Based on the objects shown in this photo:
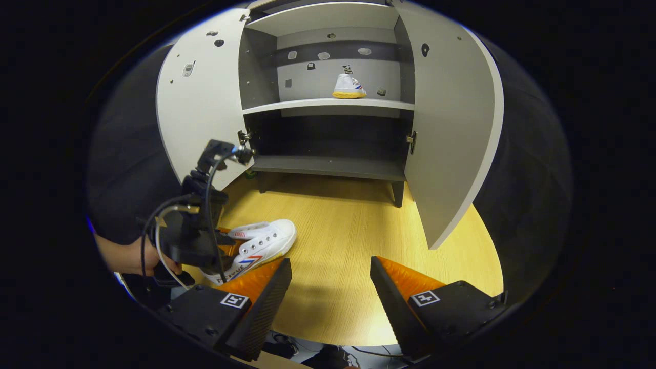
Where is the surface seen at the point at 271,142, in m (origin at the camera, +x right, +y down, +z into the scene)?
(-0.222, -0.201, 0.579)

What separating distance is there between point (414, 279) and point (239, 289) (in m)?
0.12

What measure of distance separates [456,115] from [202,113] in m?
0.47

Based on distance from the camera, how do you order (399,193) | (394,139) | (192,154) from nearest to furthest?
(192,154)
(399,193)
(394,139)

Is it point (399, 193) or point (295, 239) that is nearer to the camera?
point (295, 239)

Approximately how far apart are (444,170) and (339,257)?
28.4 centimetres

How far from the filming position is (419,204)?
27.2 centimetres

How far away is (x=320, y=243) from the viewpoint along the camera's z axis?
0.37 metres

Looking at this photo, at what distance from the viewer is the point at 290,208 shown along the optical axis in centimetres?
48.0

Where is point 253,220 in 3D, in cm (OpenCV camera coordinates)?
(-22.0, 10.6, 43.5)

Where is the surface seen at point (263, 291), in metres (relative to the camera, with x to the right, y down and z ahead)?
(-0.044, 0.079, 0.082)

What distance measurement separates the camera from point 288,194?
1.770ft

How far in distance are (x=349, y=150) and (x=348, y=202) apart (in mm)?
198

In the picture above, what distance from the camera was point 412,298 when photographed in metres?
0.06

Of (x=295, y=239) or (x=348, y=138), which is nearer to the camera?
(x=295, y=239)

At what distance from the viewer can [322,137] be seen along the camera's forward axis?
2.199 feet

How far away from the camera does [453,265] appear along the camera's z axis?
0.26 m

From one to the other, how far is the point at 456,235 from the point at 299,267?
429 millimetres

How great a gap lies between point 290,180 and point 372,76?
1.847ft

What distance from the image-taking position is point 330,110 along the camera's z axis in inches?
23.30

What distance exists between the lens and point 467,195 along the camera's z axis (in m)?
0.13

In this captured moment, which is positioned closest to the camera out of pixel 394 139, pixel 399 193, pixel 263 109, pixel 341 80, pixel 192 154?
pixel 192 154
